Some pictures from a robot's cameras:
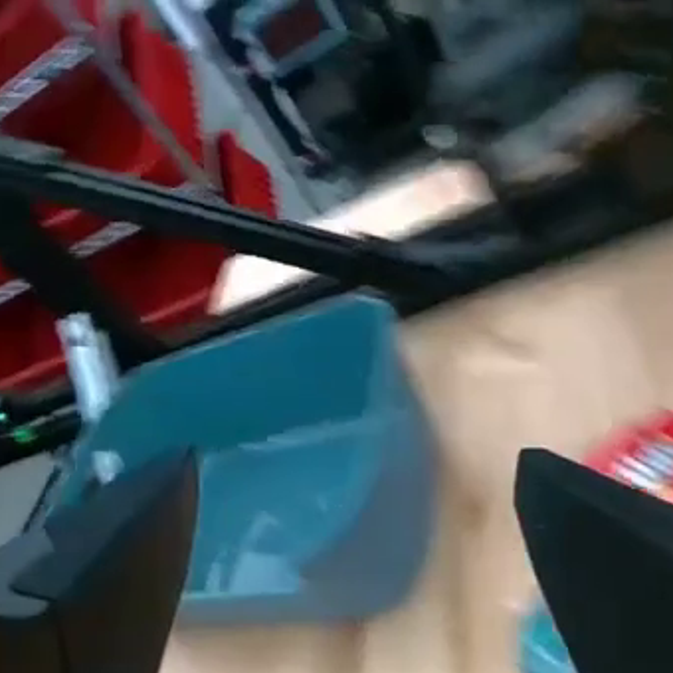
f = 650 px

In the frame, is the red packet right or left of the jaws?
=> right
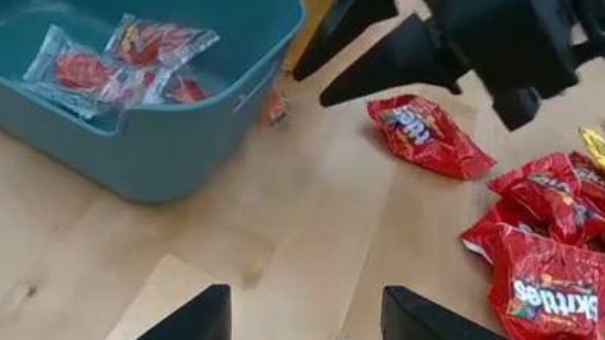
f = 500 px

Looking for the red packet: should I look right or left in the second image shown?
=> right
